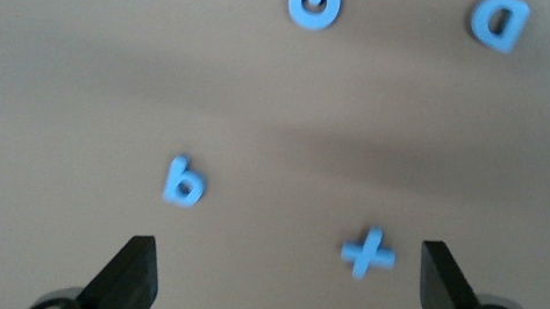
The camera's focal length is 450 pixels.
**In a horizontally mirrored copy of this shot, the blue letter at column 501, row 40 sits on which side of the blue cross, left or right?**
left

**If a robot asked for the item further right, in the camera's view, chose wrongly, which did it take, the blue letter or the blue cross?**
the blue cross

